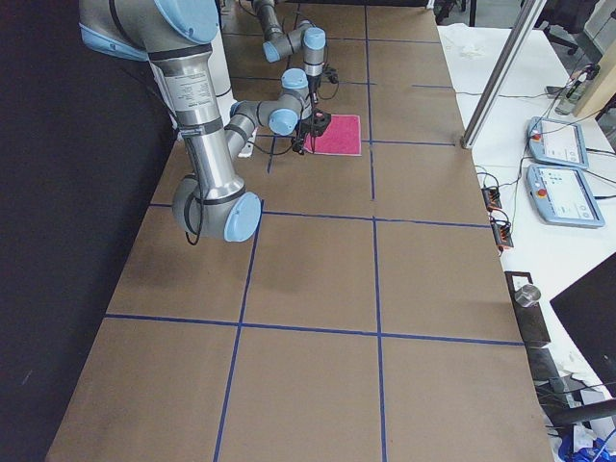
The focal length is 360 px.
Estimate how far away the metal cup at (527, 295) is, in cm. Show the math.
Real span ≈ 7.5 cm
Opposite edges: (514, 295), (540, 295)
Span in the image = 540 - 514 = 26 px
Depth = focal length · real span / span in the image = 360 · 7.5 / 26 = 103.8 cm
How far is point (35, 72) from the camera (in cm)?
79.4
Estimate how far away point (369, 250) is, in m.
1.167
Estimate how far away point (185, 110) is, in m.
0.679
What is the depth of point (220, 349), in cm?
98.4
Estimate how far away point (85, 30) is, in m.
0.640
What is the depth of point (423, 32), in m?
1.983
